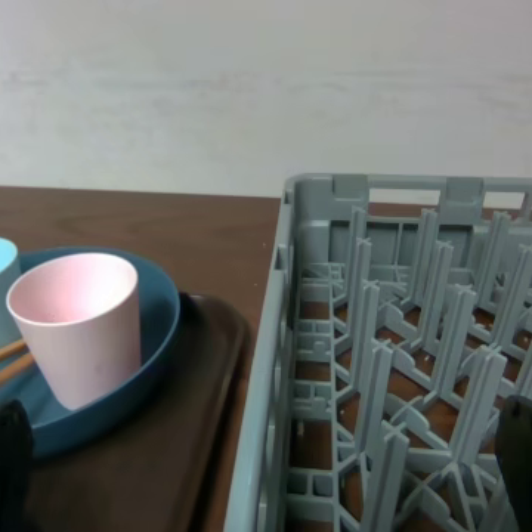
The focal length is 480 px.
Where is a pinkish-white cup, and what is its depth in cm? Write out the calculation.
Location: (74, 296)
Opposite edges: (55, 258), (120, 383)
Apparent size = √((120 − 55)² + (383 − 258)²) = 141 px
Real size ≈ 9.0 cm
Distance from the camera = focal length × real size / apparent size = 480 × 9.0 / 141 = 30.6 cm
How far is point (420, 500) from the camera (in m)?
0.238
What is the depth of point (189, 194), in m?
0.621
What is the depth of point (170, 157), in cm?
59.7
